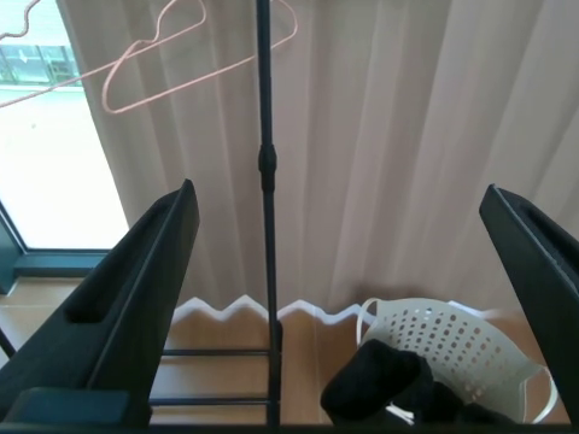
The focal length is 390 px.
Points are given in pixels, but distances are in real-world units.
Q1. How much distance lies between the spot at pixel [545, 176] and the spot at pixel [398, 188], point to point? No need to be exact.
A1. My estimate is 391 mm.

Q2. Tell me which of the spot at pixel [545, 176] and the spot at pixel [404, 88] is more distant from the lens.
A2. The spot at pixel [545, 176], it's more distant.

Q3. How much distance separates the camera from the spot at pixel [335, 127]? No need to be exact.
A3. Roughly 930 mm from the viewpoint.

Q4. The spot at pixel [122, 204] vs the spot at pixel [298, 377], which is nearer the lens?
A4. The spot at pixel [122, 204] is closest.

